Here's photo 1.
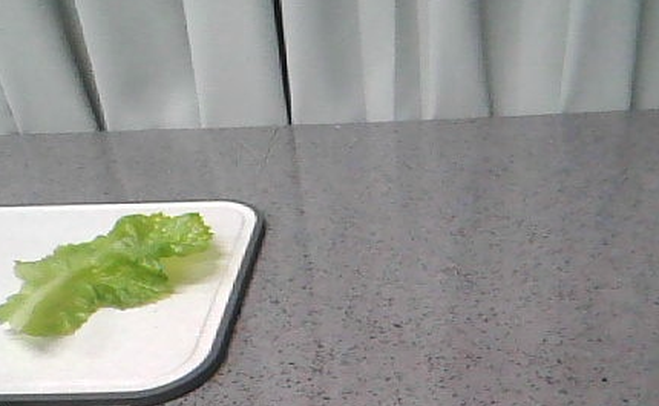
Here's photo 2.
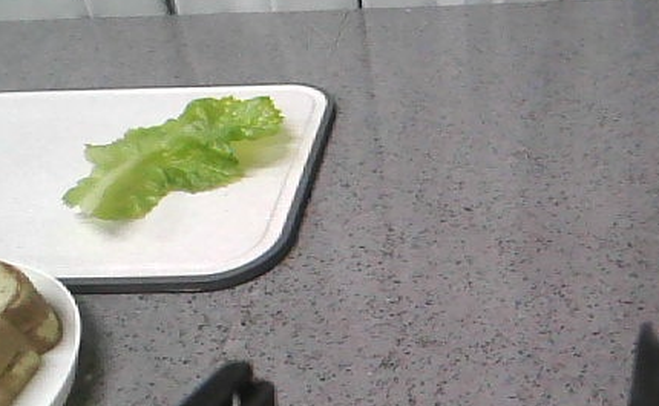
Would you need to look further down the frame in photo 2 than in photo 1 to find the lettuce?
no

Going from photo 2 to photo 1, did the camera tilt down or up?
up

